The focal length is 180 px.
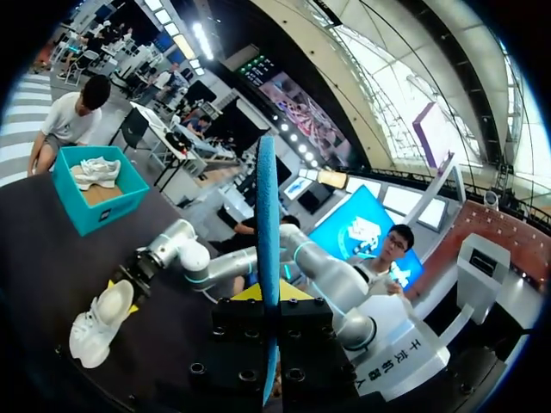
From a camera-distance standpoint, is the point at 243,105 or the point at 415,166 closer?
the point at 415,166

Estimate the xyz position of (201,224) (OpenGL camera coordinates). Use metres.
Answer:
(-1.145, -0.229, -2.743)

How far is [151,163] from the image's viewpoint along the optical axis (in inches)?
97.05

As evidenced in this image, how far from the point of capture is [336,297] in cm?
34.7

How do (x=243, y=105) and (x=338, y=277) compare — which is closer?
(x=338, y=277)

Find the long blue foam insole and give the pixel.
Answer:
(268, 224)

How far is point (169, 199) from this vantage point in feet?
7.808

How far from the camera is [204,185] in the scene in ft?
8.536

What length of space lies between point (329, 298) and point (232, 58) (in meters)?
8.052

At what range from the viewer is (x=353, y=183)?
498.2 cm

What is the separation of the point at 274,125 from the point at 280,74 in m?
2.089

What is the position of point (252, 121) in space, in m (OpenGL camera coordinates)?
(-0.780, 3.284, -6.142)

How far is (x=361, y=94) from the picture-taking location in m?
4.389

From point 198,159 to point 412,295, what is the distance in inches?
130.66

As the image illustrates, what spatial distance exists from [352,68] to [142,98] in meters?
6.276

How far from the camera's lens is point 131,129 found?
140.3cm

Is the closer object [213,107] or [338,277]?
[338,277]

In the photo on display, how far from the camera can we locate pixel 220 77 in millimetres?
5486
